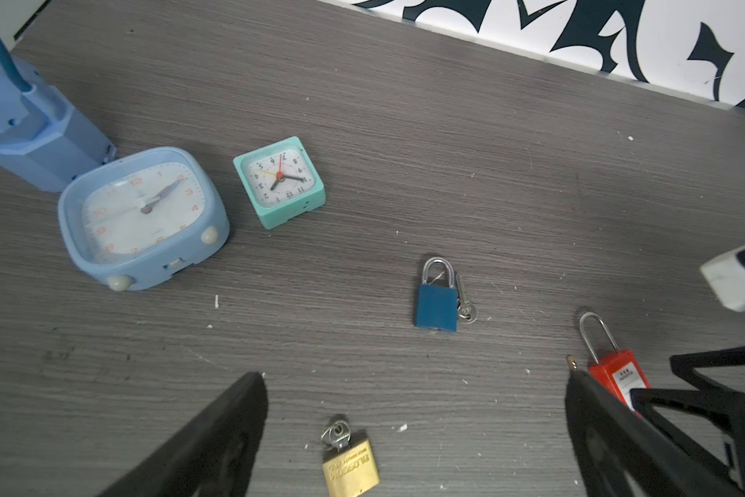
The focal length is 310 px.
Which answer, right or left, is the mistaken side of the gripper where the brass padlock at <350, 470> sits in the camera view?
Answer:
right
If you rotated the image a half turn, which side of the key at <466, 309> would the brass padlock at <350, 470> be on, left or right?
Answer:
right
